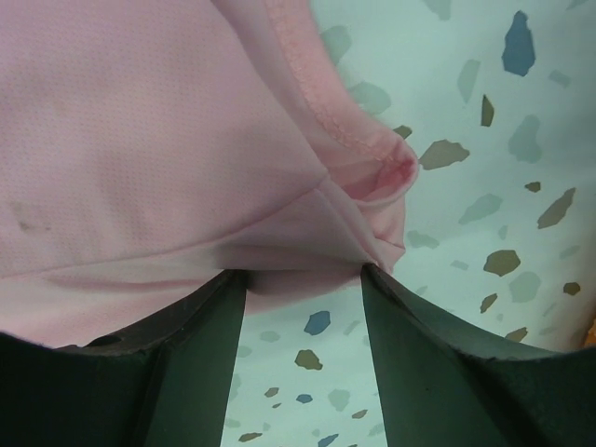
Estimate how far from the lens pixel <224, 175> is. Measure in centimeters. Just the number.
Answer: 12.5
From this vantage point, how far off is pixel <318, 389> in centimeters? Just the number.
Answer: 20.2
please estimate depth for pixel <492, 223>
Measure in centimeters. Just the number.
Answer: 16.8
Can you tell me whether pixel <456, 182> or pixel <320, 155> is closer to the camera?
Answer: pixel <320, 155>
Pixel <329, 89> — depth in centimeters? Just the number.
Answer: 12.1
